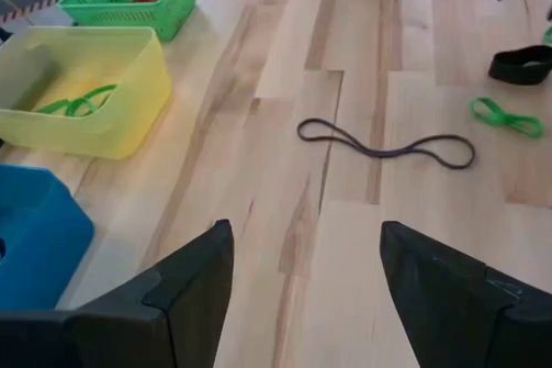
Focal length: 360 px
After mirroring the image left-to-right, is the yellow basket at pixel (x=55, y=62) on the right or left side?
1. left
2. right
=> 2
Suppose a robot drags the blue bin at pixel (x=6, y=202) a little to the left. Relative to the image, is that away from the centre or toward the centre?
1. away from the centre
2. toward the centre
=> 1
